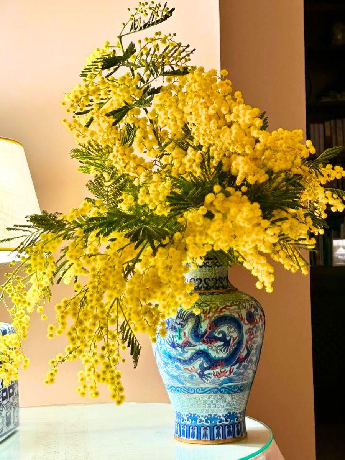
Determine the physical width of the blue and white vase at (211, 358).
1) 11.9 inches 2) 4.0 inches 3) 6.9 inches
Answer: 3)
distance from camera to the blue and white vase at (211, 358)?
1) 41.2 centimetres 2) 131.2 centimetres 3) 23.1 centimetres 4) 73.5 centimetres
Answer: 2)
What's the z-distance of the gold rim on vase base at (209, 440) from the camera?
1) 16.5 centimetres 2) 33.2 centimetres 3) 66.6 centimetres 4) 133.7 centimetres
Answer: 4)
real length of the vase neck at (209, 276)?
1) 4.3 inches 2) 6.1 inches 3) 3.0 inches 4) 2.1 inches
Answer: 3)
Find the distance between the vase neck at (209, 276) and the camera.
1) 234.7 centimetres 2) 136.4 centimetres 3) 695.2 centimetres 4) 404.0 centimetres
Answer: 2)
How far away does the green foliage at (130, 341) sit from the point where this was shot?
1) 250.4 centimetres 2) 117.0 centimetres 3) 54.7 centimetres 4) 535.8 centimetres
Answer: 2)
